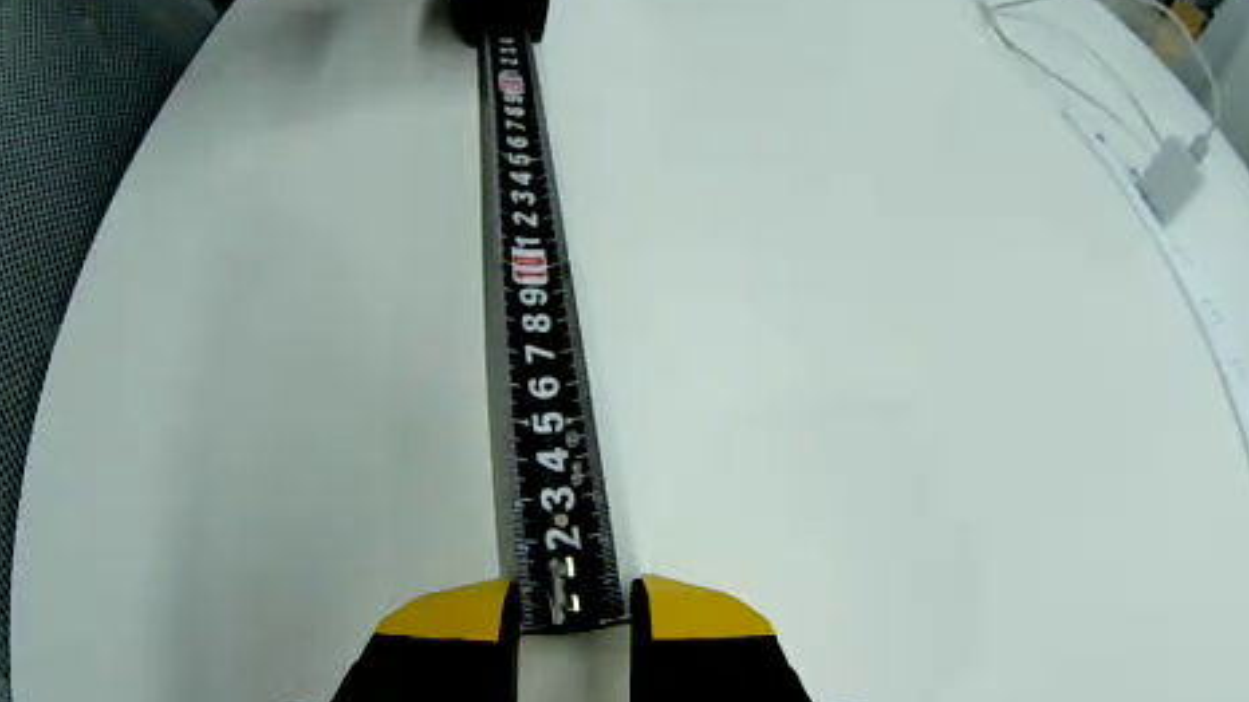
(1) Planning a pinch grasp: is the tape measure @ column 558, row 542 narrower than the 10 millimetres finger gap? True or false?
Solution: False.
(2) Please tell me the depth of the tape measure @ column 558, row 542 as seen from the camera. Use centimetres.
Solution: Around 12.3 centimetres.
